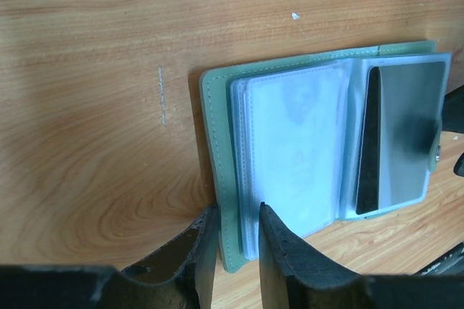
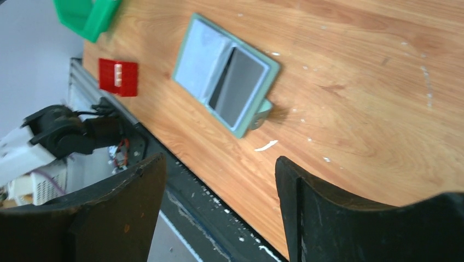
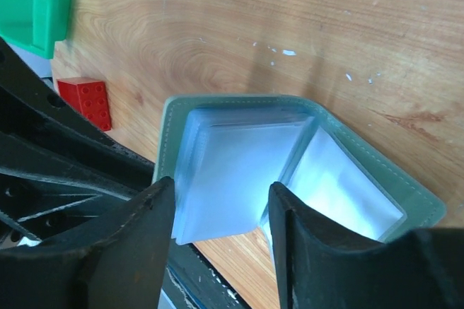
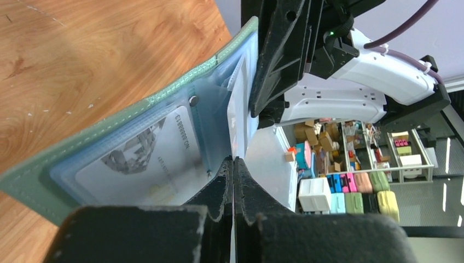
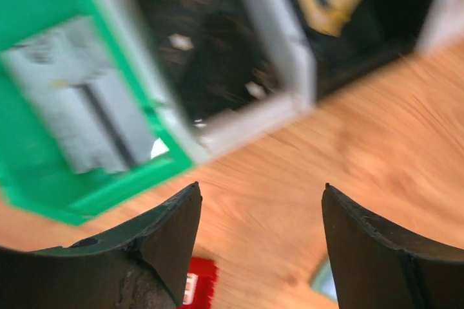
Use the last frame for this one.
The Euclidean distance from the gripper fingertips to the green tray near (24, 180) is 0.180 meters.
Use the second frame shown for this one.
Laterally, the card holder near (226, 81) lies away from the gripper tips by 0.001 meters right.
